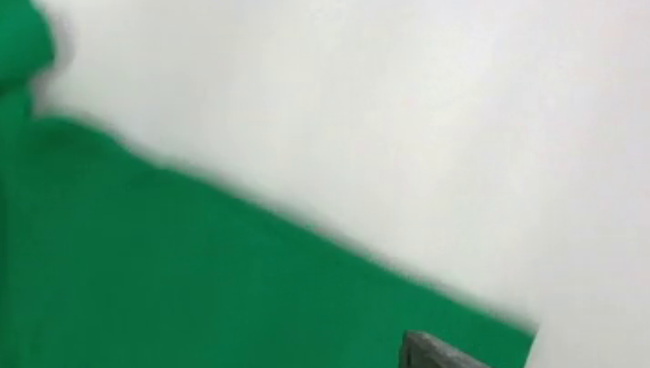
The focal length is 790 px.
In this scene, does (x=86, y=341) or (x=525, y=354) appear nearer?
(x=86, y=341)

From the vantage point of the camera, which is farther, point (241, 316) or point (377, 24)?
point (377, 24)

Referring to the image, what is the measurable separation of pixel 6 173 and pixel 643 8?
282 millimetres

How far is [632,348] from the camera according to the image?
0.337 metres

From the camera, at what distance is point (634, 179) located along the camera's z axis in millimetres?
357

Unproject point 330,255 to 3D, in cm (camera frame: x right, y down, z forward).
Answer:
(0.1, 2.9, 32.3)

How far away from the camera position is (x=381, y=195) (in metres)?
0.335

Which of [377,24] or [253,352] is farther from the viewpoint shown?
[377,24]

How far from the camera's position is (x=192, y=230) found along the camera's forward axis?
31.5 centimetres

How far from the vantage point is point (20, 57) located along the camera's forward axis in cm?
31.7

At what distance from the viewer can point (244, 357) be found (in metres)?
0.306

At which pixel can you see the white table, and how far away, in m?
[423, 59], 0.354 m

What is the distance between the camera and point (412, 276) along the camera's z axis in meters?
0.328

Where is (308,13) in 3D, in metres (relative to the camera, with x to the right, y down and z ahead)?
(-0.009, -0.072, 0.350)

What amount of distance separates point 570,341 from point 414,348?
0.683ft

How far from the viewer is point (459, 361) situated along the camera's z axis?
4.98 inches

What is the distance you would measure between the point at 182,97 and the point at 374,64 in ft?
0.270

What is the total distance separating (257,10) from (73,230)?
12.3cm
